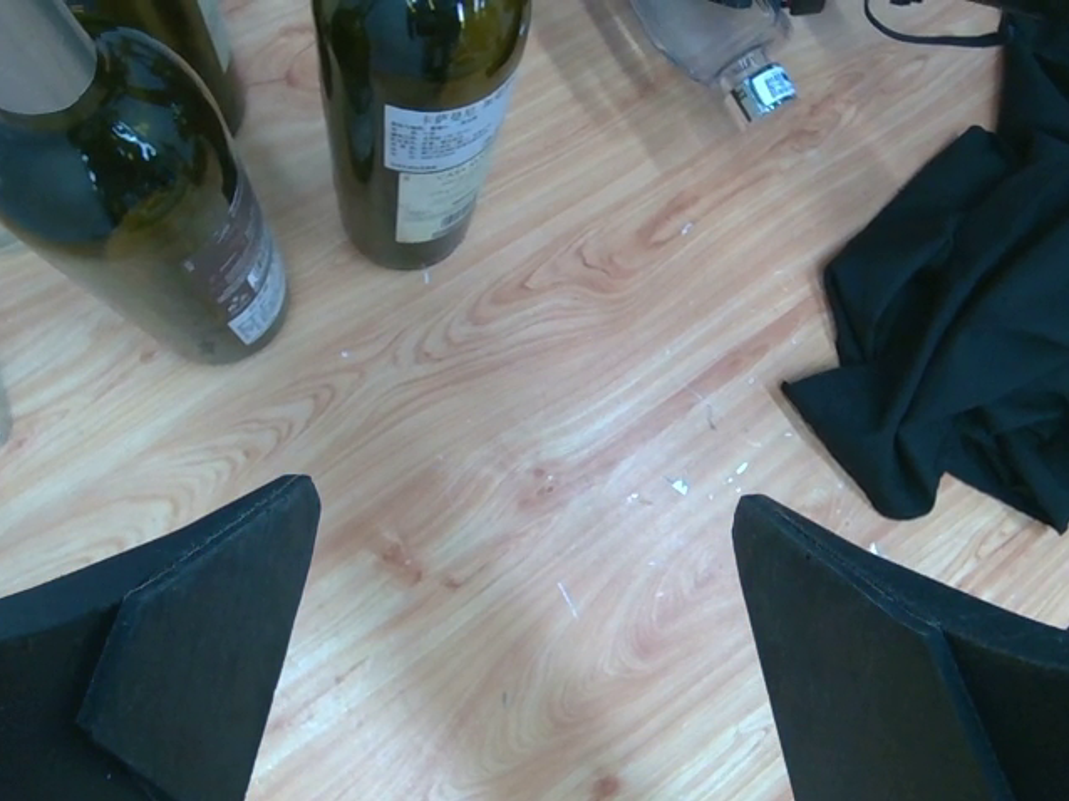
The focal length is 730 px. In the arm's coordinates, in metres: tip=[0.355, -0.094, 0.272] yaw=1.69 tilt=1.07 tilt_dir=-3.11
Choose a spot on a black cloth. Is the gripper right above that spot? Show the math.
Black cloth: at (1022, 285)
Going straight down, the gripper lands at: (449, 527)
Offset right in the image: about 0.308 m
Offset up in the image: about 0.138 m
Image right, in the arm's axes = (cos(yaw), sin(yaw)) = (cos(1.69), sin(1.69)) = (-0.119, 0.993)
Image up, in the arm's axes = (-sin(yaw), cos(yaw)) = (-0.993, -0.119)
Move = offset right * image right + offset up * image up = 0.308 * (-0.119, 0.993) + 0.138 * (-0.993, -0.119) = (-0.174, 0.289) m
New position = tip + move = (0.355, -0.094) + (-0.174, 0.289) = (0.181, 0.195) m
Length of the move = sqrt((-0.174)^2 + 0.289^2) = 0.337 m
Lined up (within 0.02 m)? 0.337 >= 0.02, so no
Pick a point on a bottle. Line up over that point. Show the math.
Bottle: at (101, 166)
Going straight down, the gripper lands at: (449, 527)
Offset right in the image: about -0.112 m
Offset up in the image: about 0.091 m
Image right, in the arm's axes = (cos(yaw), sin(yaw)) = (cos(1.69), sin(1.69)) = (-0.119, 0.993)
Image up, in the arm's axes = (-sin(yaw), cos(yaw)) = (-0.993, -0.119)
Move = offset right * image right + offset up * image up = -0.112 * (-0.119, 0.993) + 0.091 * (-0.993, -0.119) = (-0.077, -0.122) m
New position = tip + move = (0.355, -0.094) + (-0.077, -0.122) = (0.278, -0.216) m
Length of the move = sqrt((-0.077)^2 + (-0.122)^2) = 0.144 m
Lined up to begin with (within 0.02 m)? 0.144 >= 0.02, so no
